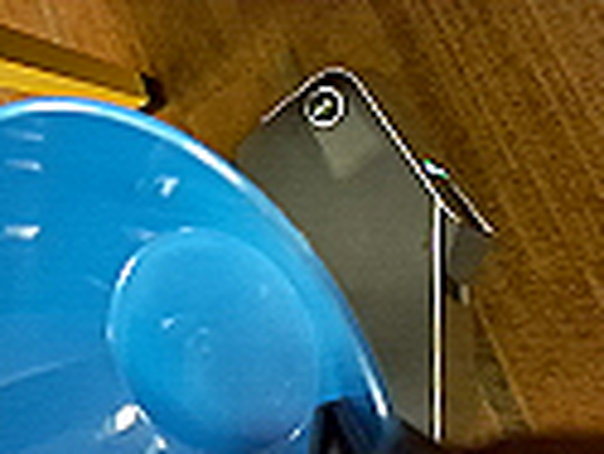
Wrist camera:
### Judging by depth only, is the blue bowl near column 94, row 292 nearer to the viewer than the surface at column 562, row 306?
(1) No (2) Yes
(2)

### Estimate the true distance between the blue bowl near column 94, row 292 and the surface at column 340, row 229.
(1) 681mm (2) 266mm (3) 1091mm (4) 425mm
(4)

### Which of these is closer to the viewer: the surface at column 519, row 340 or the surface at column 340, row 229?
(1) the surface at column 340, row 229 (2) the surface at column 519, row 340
(1)

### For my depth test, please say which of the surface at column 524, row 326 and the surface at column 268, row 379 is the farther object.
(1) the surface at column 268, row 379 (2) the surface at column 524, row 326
(2)

